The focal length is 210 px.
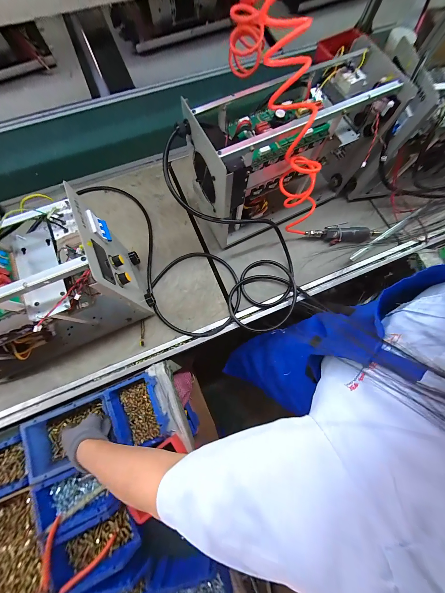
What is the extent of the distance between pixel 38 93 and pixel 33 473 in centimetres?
135.1

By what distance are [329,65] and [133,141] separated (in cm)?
61.5

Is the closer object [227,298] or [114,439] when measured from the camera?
[114,439]

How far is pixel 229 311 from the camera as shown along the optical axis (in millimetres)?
614

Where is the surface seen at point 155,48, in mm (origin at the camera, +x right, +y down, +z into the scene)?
(-287, -1059, 877)

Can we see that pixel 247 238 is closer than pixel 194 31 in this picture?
Yes

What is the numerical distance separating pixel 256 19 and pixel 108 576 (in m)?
1.152

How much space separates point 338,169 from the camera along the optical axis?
638 millimetres

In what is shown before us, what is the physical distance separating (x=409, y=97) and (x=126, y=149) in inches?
31.97

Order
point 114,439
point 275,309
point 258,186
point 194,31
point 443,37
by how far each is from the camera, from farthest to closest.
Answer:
point 194,31 → point 443,37 → point 275,309 → point 258,186 → point 114,439

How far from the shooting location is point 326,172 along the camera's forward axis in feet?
2.185

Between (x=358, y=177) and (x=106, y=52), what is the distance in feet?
3.953

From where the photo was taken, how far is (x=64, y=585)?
1.310 feet

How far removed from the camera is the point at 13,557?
0.440 metres

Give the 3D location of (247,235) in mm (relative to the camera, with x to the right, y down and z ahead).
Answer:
(82, -201, 672)

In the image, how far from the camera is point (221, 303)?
2.045ft

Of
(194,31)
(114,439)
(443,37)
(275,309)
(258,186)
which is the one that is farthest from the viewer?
(194,31)

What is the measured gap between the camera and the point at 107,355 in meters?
0.578

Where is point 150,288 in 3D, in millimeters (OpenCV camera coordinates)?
(-216, -25, 616)

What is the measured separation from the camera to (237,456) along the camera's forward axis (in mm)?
203

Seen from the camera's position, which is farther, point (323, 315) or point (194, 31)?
point (194, 31)

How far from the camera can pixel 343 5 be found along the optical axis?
1.050 metres

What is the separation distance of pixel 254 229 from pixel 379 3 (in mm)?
1003
